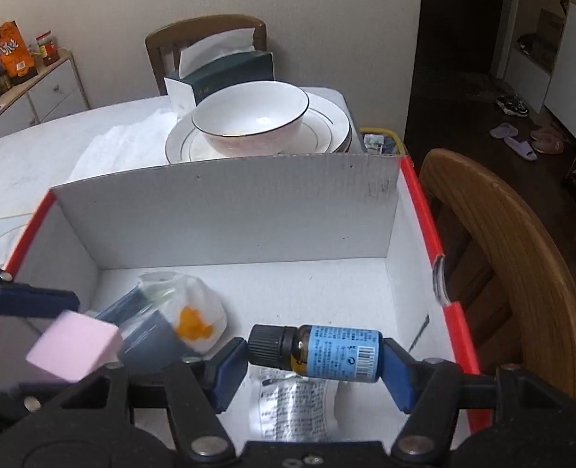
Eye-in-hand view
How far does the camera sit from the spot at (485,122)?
In this image, the depth of the spot at (485,122) is roughly 190.3 cm.
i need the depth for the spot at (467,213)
In camera coordinates, the spot at (467,213) has a depth of 36.1 cm.
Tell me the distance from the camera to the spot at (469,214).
In camera coordinates, the spot at (469,214) has a depth of 35.8 cm.
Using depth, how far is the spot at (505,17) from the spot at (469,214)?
The estimated distance from the spot at (469,214) to the spot at (505,17) is 278.3 cm.
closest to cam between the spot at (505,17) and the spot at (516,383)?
Between the spot at (505,17) and the spot at (516,383), the one that comes first in depth is the spot at (516,383).
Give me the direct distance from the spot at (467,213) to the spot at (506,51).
distance from the spot at (467,213) to the spot at (506,51) is roughly 275.1 cm
